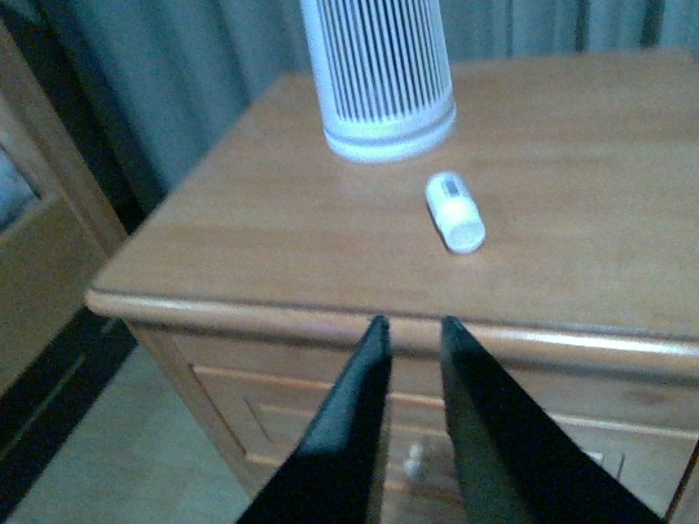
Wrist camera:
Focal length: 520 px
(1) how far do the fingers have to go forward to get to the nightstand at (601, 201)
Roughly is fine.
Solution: The nightstand at (601, 201) is 28 cm ahead.
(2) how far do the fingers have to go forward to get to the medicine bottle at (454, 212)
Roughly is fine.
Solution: The medicine bottle at (454, 212) is 24 cm ahead.
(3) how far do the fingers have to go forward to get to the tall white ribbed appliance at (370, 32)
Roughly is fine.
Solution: The tall white ribbed appliance at (370, 32) is 38 cm ahead.
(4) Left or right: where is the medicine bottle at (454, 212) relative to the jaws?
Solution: Right, judging by the image.
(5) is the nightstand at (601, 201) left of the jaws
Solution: Nope
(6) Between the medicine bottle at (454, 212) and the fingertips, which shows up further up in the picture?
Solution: In the picture, the medicine bottle at (454, 212) appears further up.
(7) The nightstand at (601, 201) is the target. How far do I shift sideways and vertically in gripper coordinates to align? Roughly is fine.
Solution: The alignment correction needed for the nightstand at (601, 201) in gripper coordinates is 17 cm to the right and 12 cm down.
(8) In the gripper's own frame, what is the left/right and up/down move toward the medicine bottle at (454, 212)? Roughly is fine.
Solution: To line the gripper up with the medicine bottle at (454, 212) in its own frame, it should move 5 cm to the right and 11 cm down.
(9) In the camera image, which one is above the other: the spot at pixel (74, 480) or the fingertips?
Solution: In the camera image, the fingertips are above the spot at pixel (74, 480).
